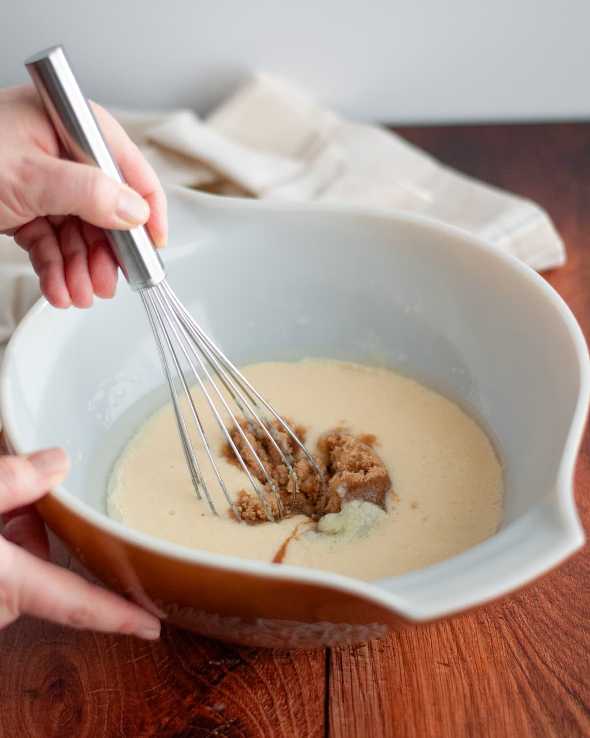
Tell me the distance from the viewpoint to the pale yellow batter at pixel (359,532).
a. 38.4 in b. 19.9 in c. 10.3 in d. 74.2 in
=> b
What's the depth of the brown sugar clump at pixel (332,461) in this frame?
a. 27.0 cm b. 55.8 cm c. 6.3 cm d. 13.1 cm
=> b
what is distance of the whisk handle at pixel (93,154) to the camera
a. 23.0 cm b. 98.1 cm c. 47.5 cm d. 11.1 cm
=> c
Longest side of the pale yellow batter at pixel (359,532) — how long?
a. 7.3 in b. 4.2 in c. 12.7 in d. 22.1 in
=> a
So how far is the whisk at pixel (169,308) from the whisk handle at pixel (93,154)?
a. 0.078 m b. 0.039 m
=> a
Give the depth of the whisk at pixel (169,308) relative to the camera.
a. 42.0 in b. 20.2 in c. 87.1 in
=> b
